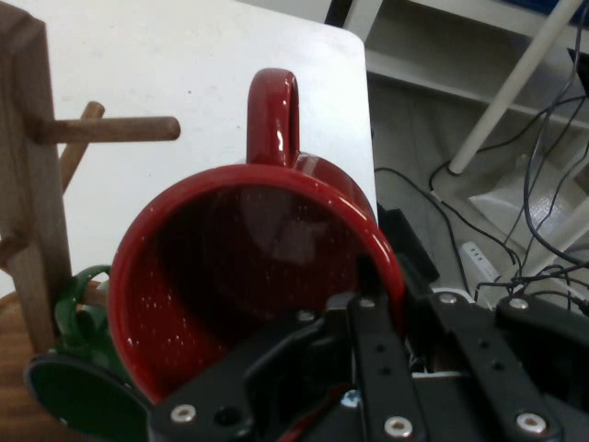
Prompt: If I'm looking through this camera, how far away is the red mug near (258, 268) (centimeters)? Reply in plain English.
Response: Close to 24.2 centimeters.

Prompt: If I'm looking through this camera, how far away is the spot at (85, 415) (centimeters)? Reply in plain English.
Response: Close to 32.5 centimeters.

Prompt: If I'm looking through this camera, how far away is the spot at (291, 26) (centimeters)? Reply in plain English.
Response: Close to 74.4 centimeters.

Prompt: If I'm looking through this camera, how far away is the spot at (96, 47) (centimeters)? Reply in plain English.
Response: Close to 62.7 centimeters.

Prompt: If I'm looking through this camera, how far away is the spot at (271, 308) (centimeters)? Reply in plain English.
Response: Close to 24.6 centimeters.

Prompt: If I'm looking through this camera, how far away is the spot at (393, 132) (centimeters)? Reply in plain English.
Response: Close to 143.3 centimeters.

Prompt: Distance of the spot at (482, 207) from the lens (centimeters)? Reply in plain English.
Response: The depth is 133.1 centimeters.

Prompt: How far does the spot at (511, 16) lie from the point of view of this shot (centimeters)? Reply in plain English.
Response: It's 111.2 centimeters away.

